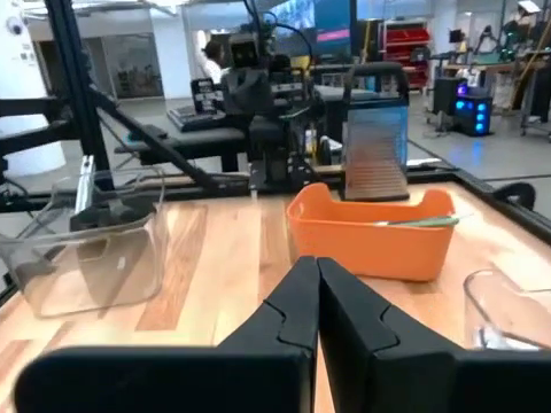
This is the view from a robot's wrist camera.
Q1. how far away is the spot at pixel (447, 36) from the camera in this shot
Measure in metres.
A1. 4.95 metres.

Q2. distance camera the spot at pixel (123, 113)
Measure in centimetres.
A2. 72 centimetres.

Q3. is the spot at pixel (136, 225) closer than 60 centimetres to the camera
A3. Yep.

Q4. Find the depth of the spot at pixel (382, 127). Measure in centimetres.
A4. 66 centimetres.

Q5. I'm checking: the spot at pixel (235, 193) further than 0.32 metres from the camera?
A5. Yep.

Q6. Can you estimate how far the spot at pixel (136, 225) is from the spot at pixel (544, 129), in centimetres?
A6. 527 centimetres.

